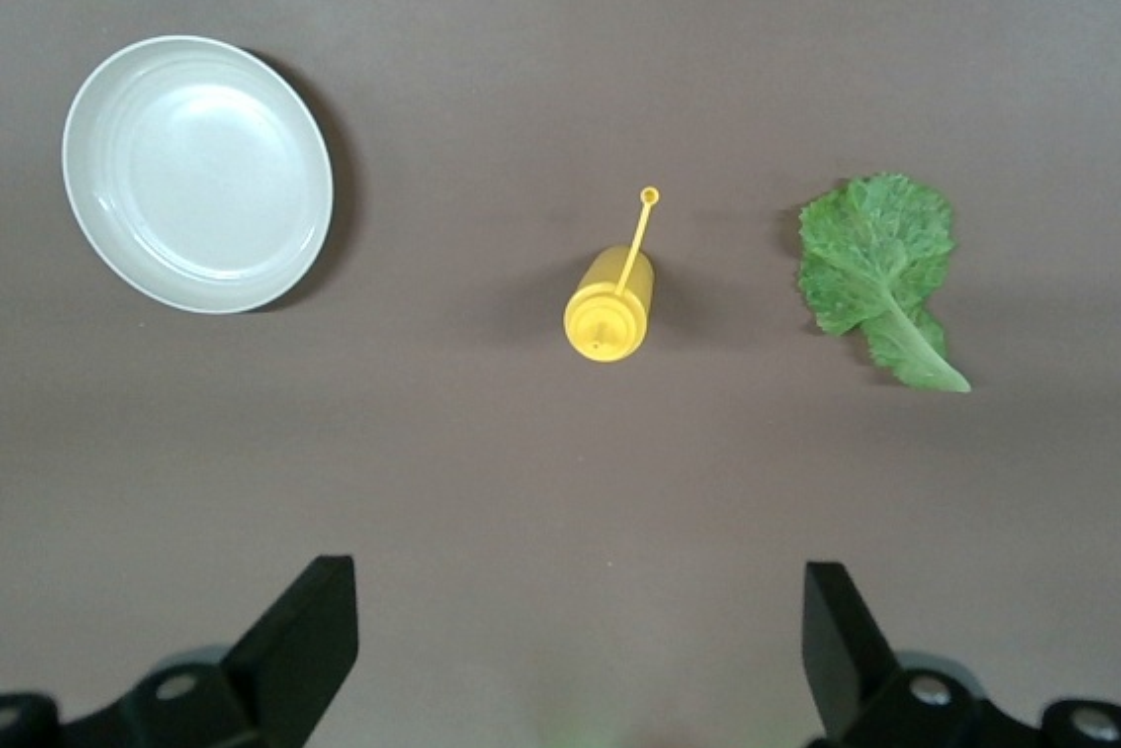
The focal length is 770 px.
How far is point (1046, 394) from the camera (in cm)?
58.3
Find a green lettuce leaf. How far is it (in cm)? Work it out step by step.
Pixel: (876, 236)
Edge pixels: (868, 179), (887, 366)
Span in the image = sqrt((887 - 868)^2 + (366 - 179)^2) = 188 px
Physical span: about 13.7 cm
Distance from the camera = focal length * physical span / span in the image = 770 * 13.7 / 188 = 56.1 cm
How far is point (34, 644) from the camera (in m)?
0.674
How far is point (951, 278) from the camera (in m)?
0.566
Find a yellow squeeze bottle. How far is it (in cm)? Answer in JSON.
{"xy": [607, 307], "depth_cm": 42.7}
